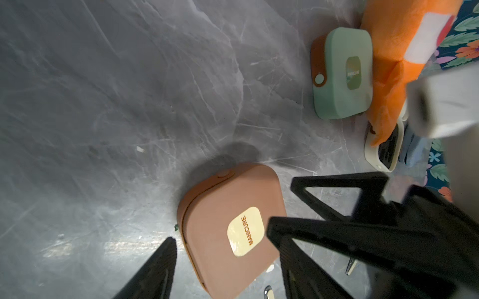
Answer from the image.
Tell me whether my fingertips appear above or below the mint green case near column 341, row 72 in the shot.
below
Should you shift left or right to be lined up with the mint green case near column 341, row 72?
right
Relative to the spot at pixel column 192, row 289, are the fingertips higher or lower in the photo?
higher
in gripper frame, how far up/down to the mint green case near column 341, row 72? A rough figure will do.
up by 7 centimetres
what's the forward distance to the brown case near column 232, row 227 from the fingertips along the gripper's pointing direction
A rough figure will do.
approximately 4 centimetres
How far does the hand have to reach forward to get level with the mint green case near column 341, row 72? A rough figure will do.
approximately 17 centimetres
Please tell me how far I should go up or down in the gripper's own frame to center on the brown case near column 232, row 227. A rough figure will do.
down by 4 centimetres
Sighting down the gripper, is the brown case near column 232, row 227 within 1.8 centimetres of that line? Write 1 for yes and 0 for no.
0
